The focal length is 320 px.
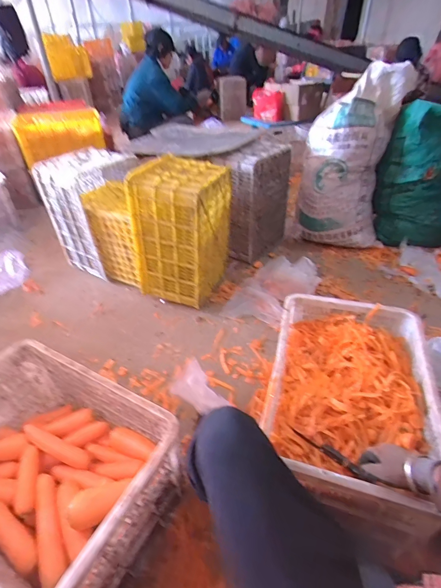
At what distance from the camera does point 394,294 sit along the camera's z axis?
1.381 meters

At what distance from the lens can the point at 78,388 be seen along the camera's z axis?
33.45 inches

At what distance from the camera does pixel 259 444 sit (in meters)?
0.470

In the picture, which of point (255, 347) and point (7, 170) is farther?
point (7, 170)

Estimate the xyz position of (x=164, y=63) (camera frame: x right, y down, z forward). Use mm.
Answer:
(-383, -1578, 2218)

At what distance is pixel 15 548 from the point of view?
63.2cm

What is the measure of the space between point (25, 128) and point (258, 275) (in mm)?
1664

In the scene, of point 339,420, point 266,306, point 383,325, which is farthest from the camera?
point 266,306

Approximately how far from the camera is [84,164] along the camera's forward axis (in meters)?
1.360

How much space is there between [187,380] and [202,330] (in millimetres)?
399

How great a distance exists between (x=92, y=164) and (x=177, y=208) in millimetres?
540

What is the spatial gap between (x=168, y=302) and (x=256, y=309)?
1.210 feet

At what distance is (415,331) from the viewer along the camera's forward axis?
0.850 meters

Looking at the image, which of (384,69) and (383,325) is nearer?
(383,325)

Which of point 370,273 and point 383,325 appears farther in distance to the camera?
point 370,273

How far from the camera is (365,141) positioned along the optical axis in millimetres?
1415

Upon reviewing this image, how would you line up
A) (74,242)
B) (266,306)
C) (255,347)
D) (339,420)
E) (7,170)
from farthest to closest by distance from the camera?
(7,170) > (74,242) > (266,306) > (255,347) > (339,420)

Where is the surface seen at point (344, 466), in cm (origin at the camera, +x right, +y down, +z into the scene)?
(24.4, 33.9, 63.7)

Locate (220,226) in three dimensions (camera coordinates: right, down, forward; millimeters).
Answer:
(-1, -275, 1331)

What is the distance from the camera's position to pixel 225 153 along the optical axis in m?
1.403

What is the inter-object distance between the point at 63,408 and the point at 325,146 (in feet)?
4.931

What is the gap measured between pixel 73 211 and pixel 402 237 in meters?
1.541

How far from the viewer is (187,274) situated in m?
1.238
